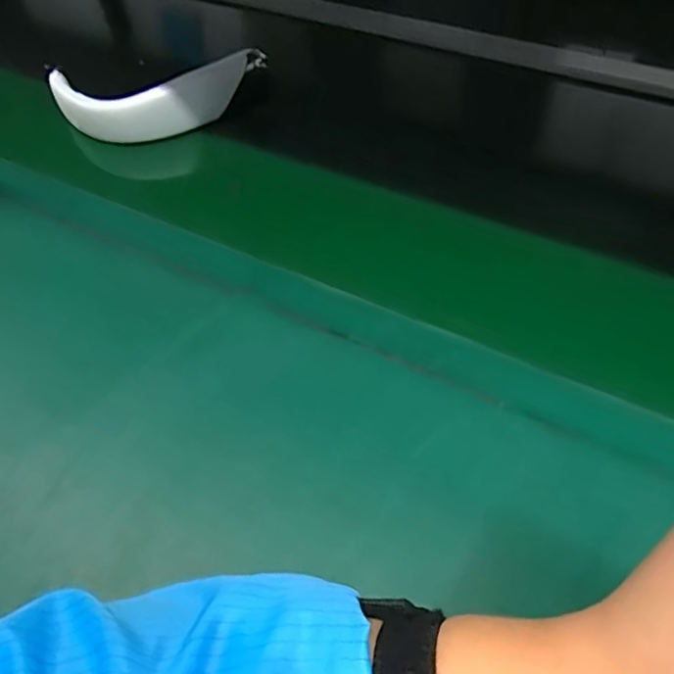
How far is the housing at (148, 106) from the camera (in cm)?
60.0
